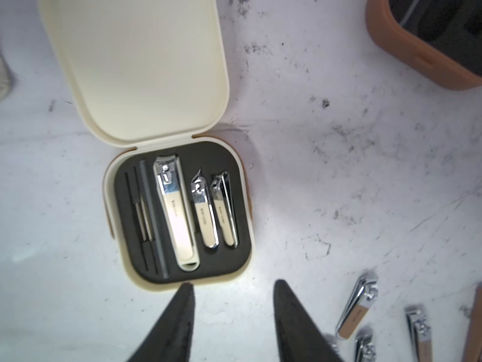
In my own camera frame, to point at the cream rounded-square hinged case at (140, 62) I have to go up.
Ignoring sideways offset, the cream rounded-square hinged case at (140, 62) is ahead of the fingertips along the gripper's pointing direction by 9.2 cm.
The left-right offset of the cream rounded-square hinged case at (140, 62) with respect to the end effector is 6.3 cm left.
